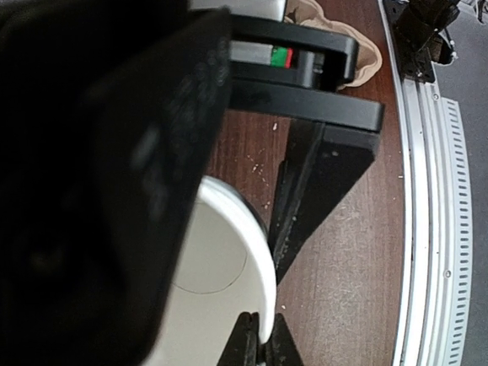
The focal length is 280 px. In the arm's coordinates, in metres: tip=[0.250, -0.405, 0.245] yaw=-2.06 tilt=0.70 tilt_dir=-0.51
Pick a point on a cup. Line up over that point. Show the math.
Cup: at (225, 279)
Going straight down, the gripper lands at: (257, 278)
Gap right in the image ≈ -0.019 m
Gap up in the image ≈ 0.012 m
Image right, in the arm's axes = (cos(yaw), sin(yaw)) = (cos(-2.06), sin(-2.06)) = (-0.470, -0.883)
Image up, in the arm's axes = (-sin(yaw), cos(yaw)) = (0.883, -0.470)
Move = gap right × image right + gap up × image up = -0.019 × (-0.470, -0.883) + 0.012 × (0.883, -0.470) = (0.020, 0.011) m
Goal = tip + move = (0.250, -0.405) + (0.020, 0.011) = (0.270, -0.394) m
Length of the move = √(0.020² + 0.011²) = 0.023 m
Lined up to begin with (within 0.02 m)? 0.023 ≥ 0.02, so no
